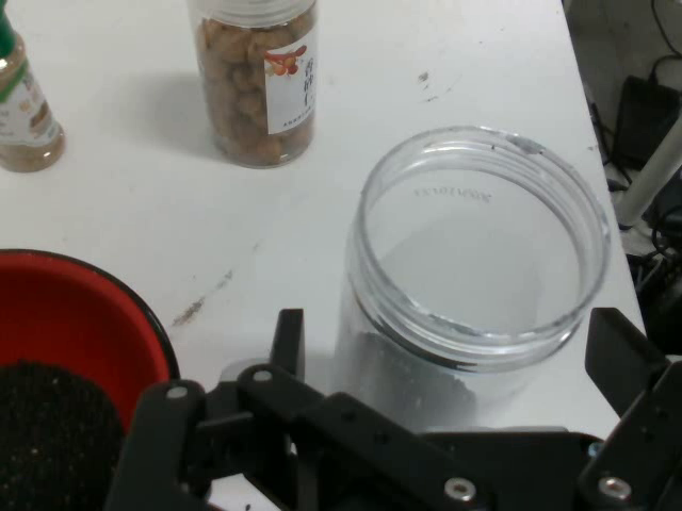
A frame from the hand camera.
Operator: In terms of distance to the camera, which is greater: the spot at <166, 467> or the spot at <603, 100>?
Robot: spot at <603, 100>
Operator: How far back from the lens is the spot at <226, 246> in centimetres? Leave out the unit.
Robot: 35
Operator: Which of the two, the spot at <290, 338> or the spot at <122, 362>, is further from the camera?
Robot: spot at <122, 362>
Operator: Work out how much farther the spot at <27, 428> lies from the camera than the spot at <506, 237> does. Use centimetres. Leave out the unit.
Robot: 11
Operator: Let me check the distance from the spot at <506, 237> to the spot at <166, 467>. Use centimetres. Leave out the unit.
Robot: 11
